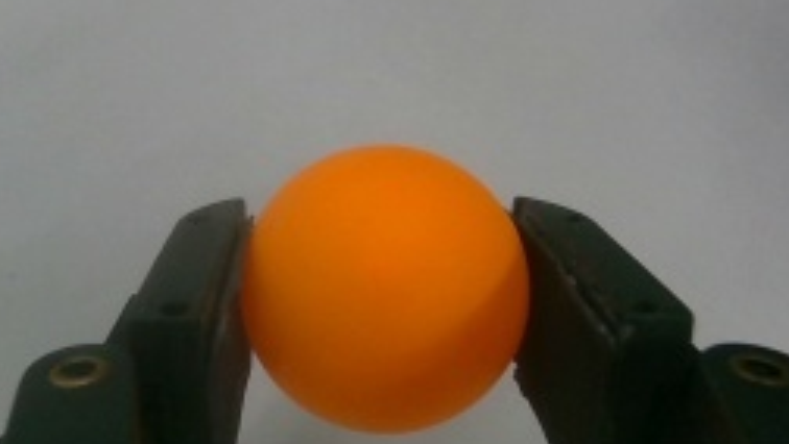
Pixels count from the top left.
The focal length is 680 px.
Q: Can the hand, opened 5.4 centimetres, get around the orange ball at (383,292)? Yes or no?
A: Yes
